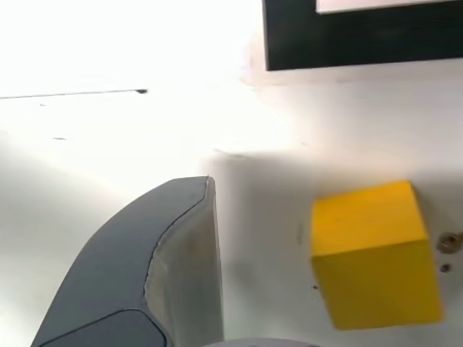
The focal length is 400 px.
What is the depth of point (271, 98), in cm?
15.6
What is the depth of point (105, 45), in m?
0.160
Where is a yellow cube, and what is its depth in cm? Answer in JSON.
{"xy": [377, 255], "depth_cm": 13.5}
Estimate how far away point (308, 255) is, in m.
0.194
